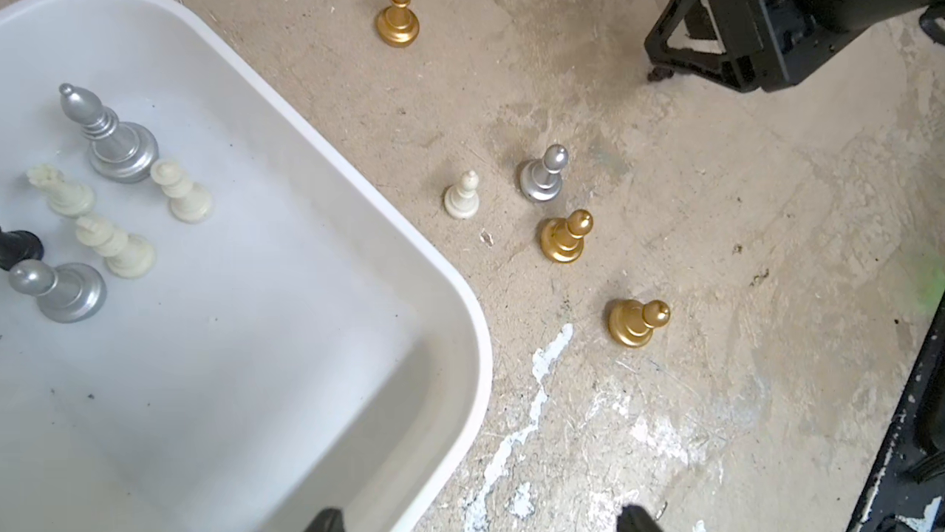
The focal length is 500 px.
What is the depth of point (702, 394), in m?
0.282
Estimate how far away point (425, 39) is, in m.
0.312
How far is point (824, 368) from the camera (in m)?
0.304
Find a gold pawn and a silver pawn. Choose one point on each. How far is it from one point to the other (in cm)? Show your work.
Gold pawn: pixel (633, 320), depth ≈ 27.1 cm
Silver pawn: pixel (66, 288), depth ≈ 21.5 cm
Offset in the image plane ≈ 26.3 cm
Depth offset = 27.1 − 21.5 = 5.6 cm
Total distance = √(offset in the image plane² + depth offset²) = √(26.3² + 5.6²) = 26.9 cm
